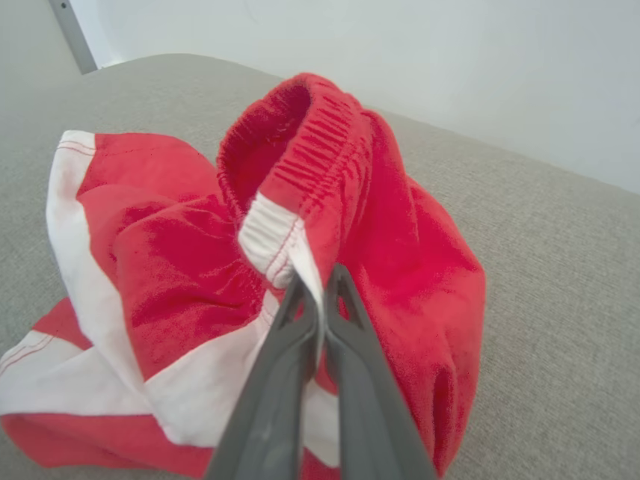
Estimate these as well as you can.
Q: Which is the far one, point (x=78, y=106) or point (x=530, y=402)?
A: point (x=78, y=106)
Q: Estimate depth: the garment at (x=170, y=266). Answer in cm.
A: 12.9
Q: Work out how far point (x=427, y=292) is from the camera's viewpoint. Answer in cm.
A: 11.2
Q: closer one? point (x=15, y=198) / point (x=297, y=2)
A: point (x=15, y=198)
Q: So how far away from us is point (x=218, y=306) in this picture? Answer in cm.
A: 12.3
